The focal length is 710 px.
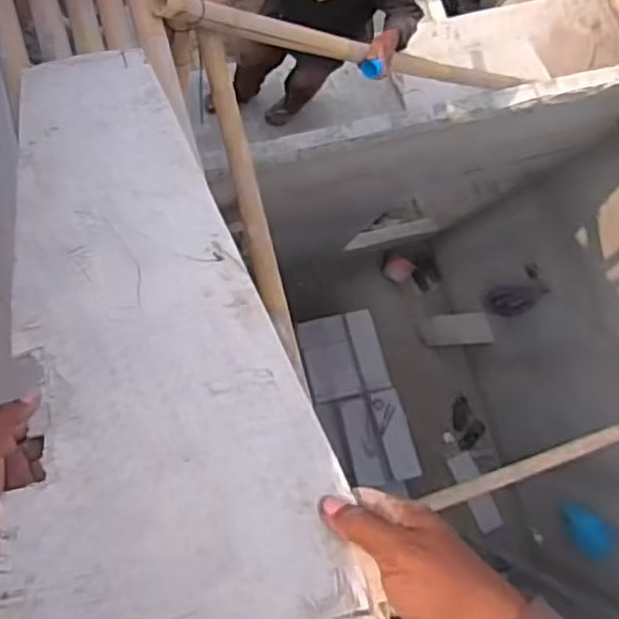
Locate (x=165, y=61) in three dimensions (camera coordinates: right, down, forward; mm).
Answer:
(-281, -486, 1305)

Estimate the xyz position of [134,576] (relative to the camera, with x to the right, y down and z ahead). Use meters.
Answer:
(-0.116, 0.166, 0.480)

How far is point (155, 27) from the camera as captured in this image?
4.337 feet

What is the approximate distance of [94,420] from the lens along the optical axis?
58.3 cm

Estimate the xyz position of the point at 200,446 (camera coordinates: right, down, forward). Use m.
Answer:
(-0.088, 0.101, 0.564)

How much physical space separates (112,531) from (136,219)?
39.6 cm

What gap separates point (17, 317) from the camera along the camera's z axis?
2.226 ft

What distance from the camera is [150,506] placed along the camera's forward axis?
1.705ft

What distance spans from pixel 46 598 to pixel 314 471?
7.70 inches

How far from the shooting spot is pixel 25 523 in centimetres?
50.2

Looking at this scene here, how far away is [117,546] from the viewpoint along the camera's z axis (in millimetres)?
494

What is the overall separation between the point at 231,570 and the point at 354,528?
82 mm

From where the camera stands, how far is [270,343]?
2.111ft

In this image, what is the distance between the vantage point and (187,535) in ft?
1.65

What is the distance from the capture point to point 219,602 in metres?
0.47

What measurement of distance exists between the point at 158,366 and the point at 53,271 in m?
0.20

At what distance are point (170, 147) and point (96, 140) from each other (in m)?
0.12

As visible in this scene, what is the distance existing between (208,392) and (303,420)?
84 millimetres
